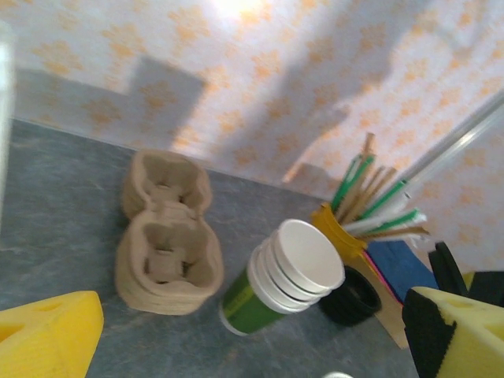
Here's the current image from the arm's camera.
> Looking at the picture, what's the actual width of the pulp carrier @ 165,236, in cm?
10.6 cm
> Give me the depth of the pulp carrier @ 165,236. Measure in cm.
37.1 cm
